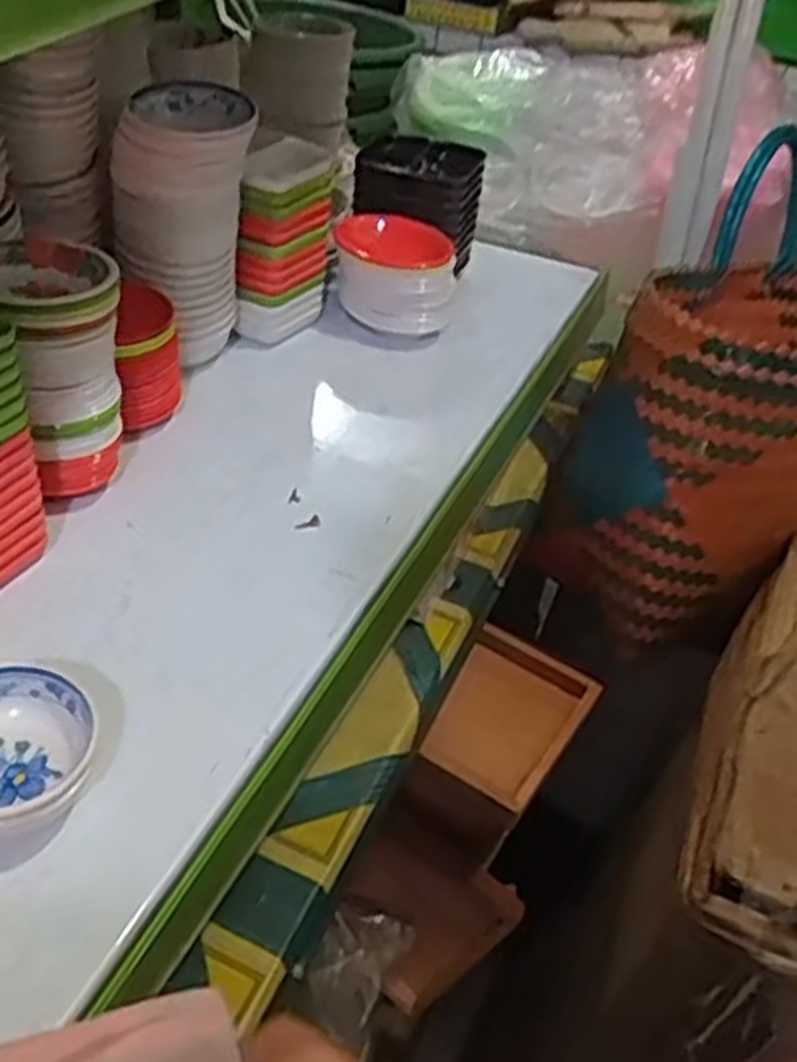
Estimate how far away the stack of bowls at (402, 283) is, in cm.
79.4
